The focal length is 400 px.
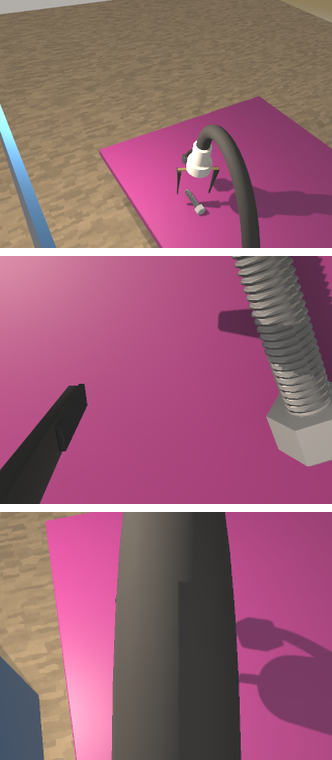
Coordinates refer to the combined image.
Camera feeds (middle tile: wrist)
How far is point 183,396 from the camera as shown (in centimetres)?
18.1

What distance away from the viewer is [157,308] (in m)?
0.16

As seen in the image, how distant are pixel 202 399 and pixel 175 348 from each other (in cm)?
2.7

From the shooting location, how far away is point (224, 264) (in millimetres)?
153

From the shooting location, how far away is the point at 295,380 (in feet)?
0.48

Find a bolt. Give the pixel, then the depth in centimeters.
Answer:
(288, 337), 14.0 centimeters

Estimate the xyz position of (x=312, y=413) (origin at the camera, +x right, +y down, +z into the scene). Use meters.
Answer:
(0.056, 0.013, 0.151)

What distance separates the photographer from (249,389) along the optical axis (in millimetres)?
176

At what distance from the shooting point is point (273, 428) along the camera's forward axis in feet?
0.54

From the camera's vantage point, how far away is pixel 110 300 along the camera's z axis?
16.4 centimetres

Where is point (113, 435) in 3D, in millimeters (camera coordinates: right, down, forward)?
(-25, 26, 193)

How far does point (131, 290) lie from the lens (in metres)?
0.16
